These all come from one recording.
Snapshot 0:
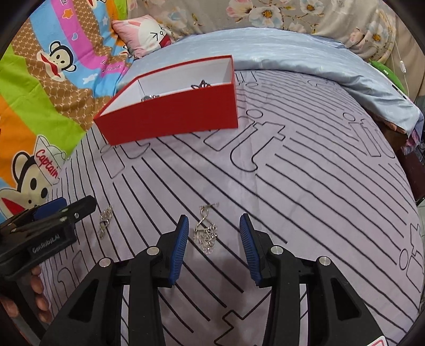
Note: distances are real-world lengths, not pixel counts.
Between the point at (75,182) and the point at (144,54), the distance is 88.4 cm.
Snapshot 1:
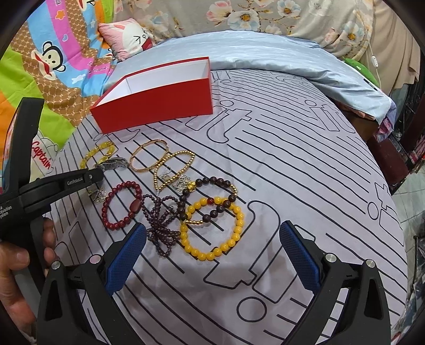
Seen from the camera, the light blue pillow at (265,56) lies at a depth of 42.1 cm.
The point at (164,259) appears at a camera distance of 13.8 cm.
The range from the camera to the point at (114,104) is 22.3 cm.
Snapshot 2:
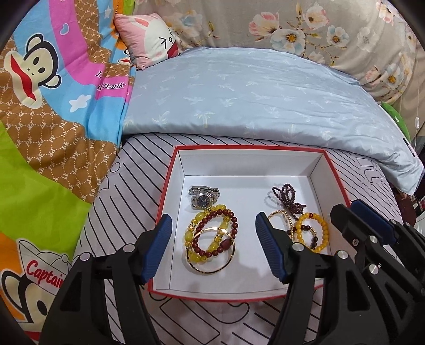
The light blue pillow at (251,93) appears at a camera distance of 38.4 cm.
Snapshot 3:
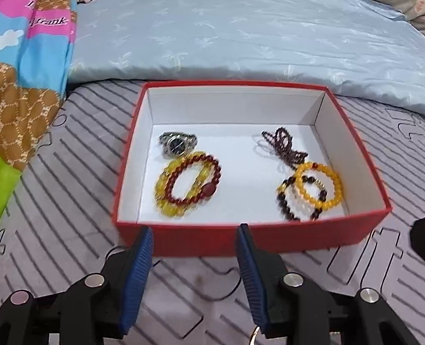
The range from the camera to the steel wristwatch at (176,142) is 28.8 cm.
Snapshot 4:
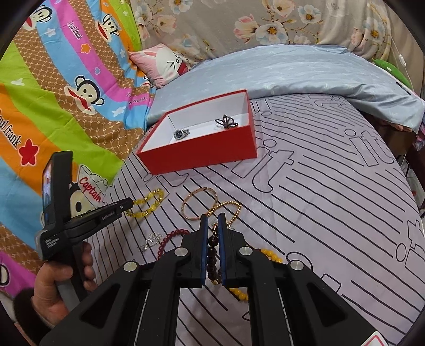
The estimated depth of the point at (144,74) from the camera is 83.2 cm.
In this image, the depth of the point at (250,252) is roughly 7.0 cm.
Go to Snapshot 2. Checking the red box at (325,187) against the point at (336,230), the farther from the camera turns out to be the red box at (325,187).
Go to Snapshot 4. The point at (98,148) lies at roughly 43.6 cm from the camera.
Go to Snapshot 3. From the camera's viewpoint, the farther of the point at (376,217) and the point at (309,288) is the point at (376,217).
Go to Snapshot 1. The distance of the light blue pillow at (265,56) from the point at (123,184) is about 56.2 cm.
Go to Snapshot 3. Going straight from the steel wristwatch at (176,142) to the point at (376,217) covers 21.8 cm.
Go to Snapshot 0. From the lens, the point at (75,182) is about 22.0 cm away.
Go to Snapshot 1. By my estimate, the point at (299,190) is 16.6 cm from the camera.
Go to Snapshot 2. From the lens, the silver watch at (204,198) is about 22.1 cm away.
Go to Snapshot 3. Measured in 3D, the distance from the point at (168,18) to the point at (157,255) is 49.7 cm.
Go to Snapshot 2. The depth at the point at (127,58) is 47.2 cm.
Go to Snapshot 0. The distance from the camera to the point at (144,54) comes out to 69.2 cm.
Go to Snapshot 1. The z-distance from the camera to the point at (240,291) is 11.5 cm.
